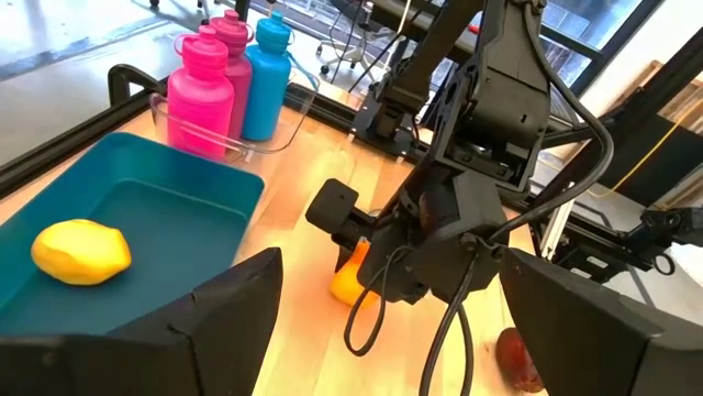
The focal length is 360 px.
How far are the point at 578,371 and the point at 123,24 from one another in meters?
3.124

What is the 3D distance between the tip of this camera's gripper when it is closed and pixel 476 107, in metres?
0.180

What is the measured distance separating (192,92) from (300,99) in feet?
1.069

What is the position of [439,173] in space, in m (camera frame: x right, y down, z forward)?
(0.064, -0.021, 0.267)

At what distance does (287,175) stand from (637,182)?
4022 millimetres

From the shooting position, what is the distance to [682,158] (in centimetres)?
314.4

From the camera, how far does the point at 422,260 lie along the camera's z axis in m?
0.252

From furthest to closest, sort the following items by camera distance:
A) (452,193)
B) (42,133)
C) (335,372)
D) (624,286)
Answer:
(624,286) → (42,133) → (335,372) → (452,193)

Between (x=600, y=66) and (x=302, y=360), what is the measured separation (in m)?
3.269

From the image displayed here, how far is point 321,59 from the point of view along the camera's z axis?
10.136ft

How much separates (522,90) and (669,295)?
10.880 feet

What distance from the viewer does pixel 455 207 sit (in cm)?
24.2

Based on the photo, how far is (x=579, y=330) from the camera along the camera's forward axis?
0.073 metres

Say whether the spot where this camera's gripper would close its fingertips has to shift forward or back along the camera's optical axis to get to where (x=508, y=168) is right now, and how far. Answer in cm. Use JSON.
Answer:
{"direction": "forward", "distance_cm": 15.5}

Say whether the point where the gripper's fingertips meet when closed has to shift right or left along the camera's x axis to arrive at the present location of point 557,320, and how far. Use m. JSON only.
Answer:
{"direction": "right", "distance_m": 0.035}

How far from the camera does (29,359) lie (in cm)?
3.7

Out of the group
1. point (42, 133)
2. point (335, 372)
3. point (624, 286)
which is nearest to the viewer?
point (335, 372)

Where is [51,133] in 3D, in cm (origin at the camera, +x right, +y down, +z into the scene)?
(-135.0, -30.3, 156.3)

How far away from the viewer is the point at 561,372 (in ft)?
0.259

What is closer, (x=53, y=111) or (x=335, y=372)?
(x=335, y=372)

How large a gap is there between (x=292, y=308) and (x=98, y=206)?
0.857 ft

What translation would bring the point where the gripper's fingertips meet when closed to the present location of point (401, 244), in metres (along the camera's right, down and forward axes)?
(0.031, 0.019, 0.203)

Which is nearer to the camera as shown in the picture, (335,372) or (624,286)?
(335,372)

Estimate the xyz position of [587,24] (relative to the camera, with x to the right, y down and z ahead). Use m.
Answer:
(1.820, -1.386, 2.757)

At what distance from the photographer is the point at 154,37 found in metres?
2.436

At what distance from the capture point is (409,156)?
73.4 cm
